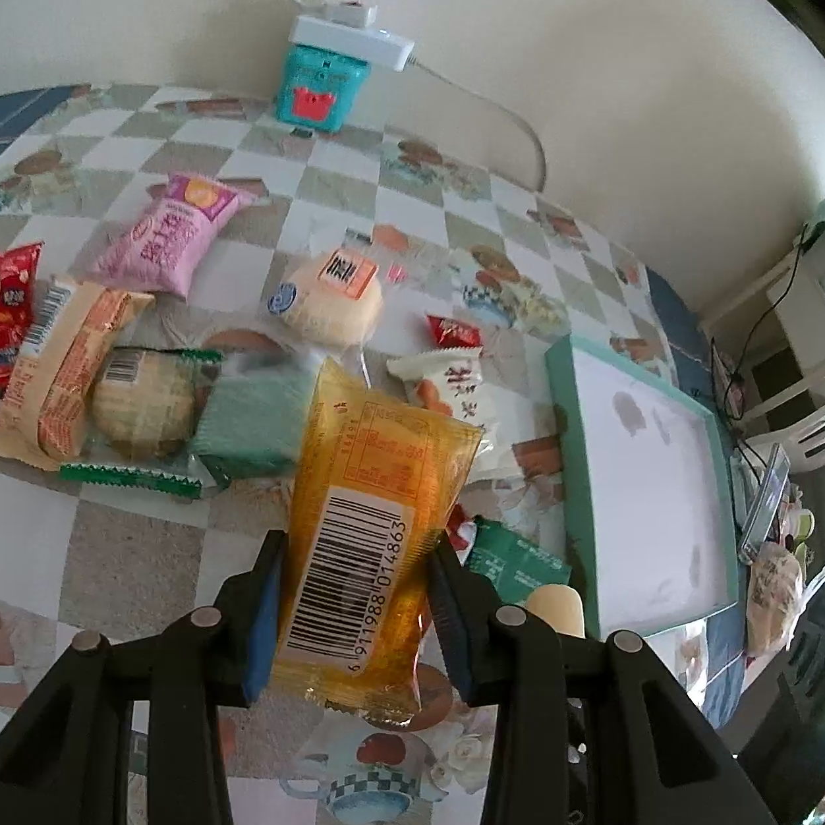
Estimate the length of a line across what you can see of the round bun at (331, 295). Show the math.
Actual size ~ 5.6 cm
Opposite edges: (283, 272), (377, 318)
Apparent size = sqrt((377 - 283)**2 + (318 - 272)**2) = 105 px
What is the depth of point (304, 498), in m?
0.108
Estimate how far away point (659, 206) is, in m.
0.388
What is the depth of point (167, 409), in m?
0.171
